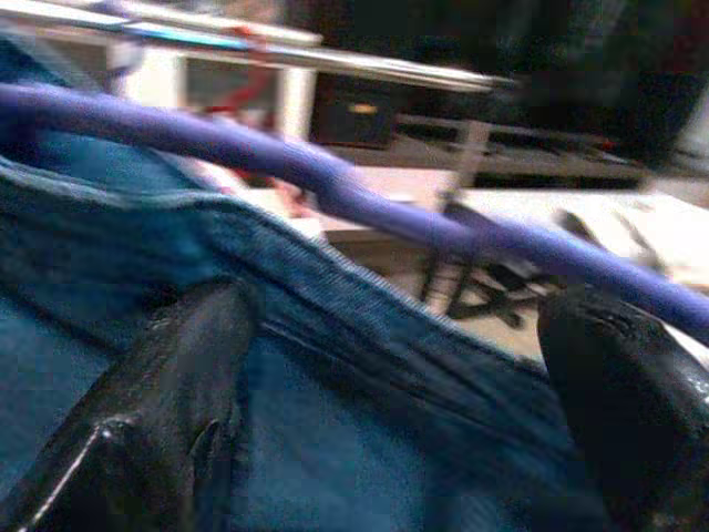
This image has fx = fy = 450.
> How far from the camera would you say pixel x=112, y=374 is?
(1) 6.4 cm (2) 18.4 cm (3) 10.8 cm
1
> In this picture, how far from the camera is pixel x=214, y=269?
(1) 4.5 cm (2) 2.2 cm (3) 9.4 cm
3
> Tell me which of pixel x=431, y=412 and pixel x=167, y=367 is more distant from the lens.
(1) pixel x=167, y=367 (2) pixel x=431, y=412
2
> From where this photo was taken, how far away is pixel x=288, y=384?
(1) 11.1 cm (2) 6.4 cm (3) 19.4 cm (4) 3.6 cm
1
